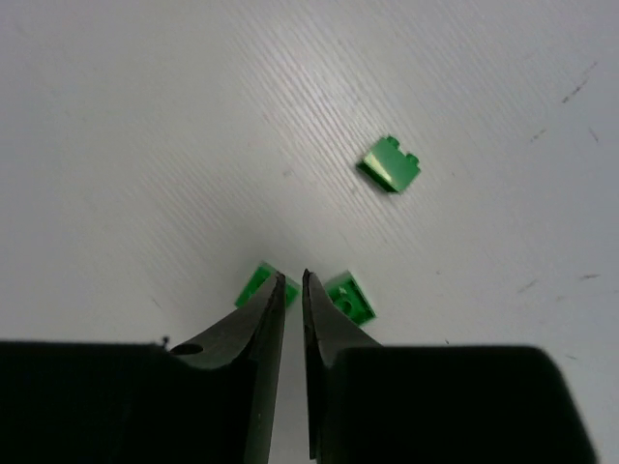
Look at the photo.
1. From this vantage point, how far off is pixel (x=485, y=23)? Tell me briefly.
Approximately 245 mm.
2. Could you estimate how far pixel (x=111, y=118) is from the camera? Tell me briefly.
It's 253 mm away.
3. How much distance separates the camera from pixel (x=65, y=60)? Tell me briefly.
248 mm.
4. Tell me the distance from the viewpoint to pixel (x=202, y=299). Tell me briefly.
It's roughly 268 mm from the lens.
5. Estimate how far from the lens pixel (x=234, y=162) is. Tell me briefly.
Around 257 mm.
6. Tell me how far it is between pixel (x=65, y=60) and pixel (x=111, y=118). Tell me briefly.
Straight line: 47 mm.
